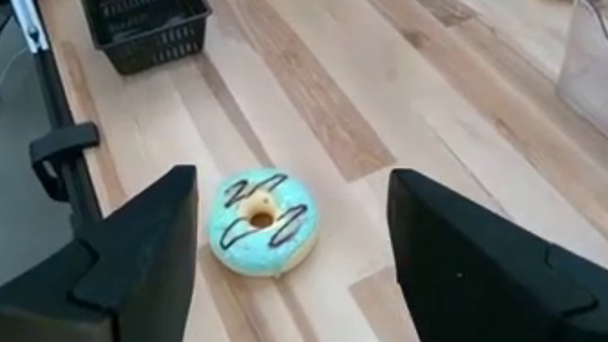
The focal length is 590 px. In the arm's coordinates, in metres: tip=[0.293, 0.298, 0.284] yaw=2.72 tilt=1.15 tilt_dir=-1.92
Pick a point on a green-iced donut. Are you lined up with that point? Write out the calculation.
Green-iced donut: pixel (261, 219)
Going straight down, the gripper lands: below the picture
Offset right in the picture ≈ -0.037 m
Offset up in the picture ≈ 0.171 m
Picture right, in the arm's axes = (cos(yaw), sin(yaw)) = (cos(2.72), sin(2.72)) = (-0.912, 0.409)
Picture up, in the arm's axes = (-sin(yaw), cos(yaw)) = (-0.409, -0.912)
Move = offset right × picture right + offset up × picture up = -0.037 × (-0.912, 0.409) + 0.171 × (-0.409, -0.912) = (-0.036, -0.171) m
New position = tip + move = (0.293, 0.298) + (-0.036, -0.171) = (0.257, 0.127) m
Length of the move = √((-0.036)² + (-0.171)²) = 0.175 m
Lined up (within 0.02 m)? 0.175 ≥ 0.02, so no
